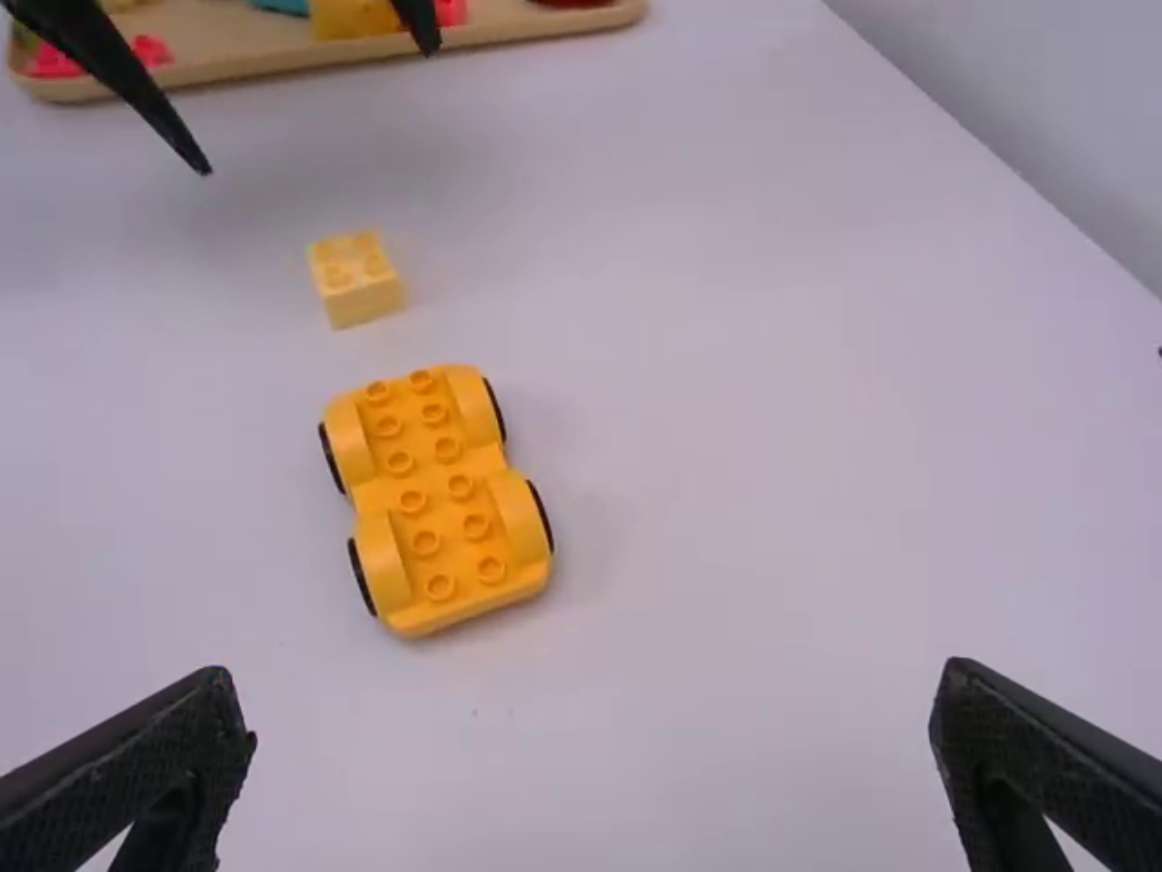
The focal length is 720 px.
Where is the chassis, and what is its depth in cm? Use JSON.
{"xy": [438, 500], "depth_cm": 23.3}
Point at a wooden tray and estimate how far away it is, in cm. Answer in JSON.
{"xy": [500, 37], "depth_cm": 43.4}
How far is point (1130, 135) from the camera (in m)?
0.349
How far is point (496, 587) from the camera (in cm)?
21.8
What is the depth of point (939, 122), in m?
0.410
